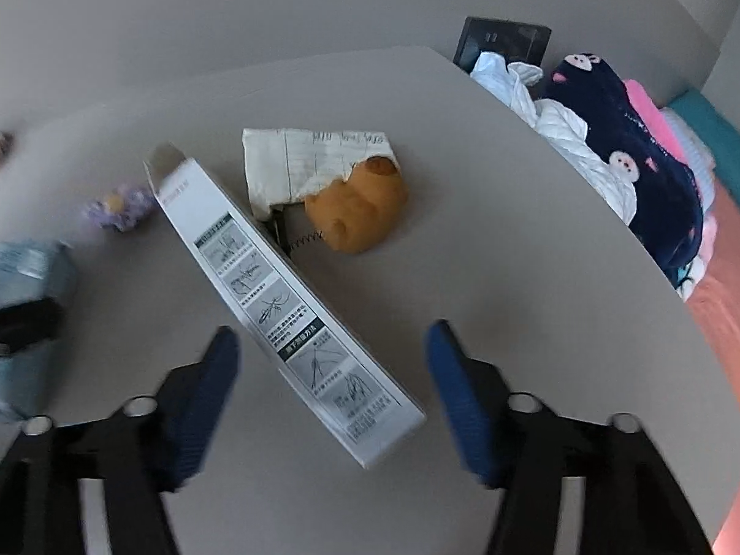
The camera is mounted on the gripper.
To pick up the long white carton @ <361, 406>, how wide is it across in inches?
1.0 inches.
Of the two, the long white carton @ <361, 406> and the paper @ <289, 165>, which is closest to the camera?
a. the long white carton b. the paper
a
